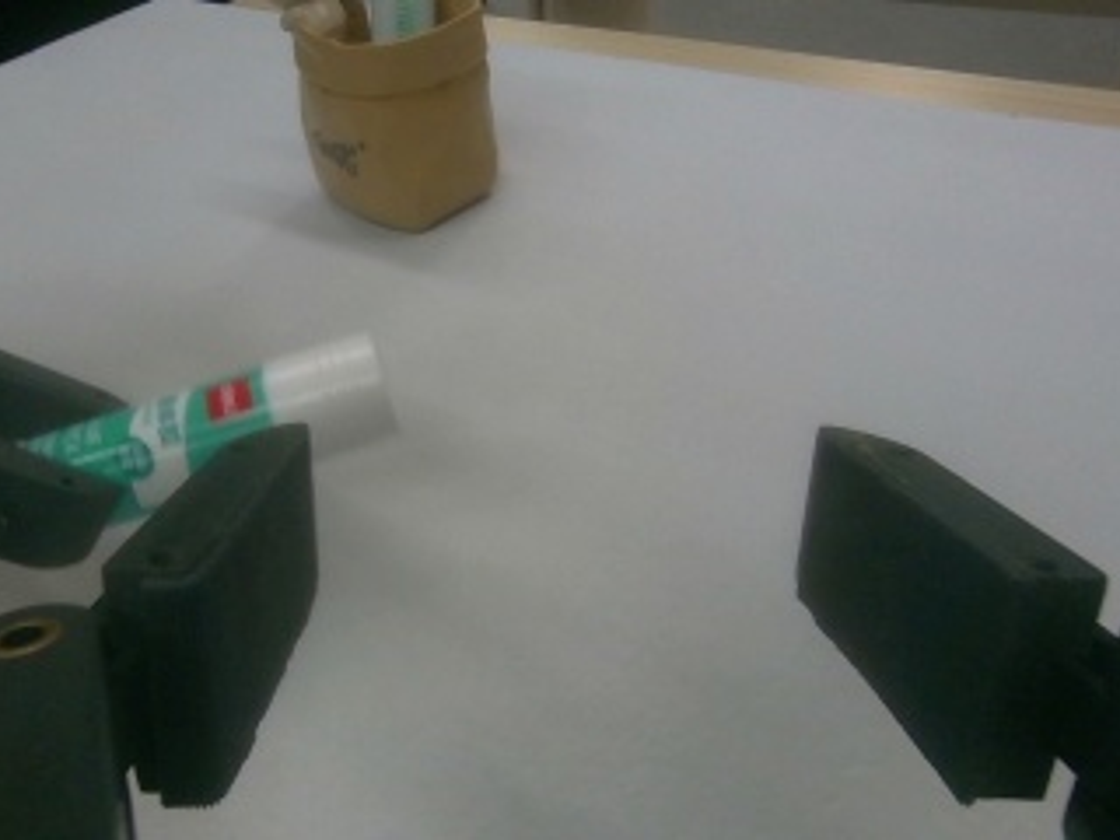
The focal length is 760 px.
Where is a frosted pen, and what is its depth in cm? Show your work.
Position in the image: (148, 446)
Edge pixels: (94, 474), (383, 379)
Apparent span = √((383 − 94)² + (474 − 379)²) = 304 px
Physical span ≈ 6.6 cm
Distance from the camera = focal length × physical span / apparent span = 760 × 6.6 / 304 = 16.5 cm
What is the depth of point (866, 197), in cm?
30.9
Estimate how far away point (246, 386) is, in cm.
16.6
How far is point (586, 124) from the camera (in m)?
0.377
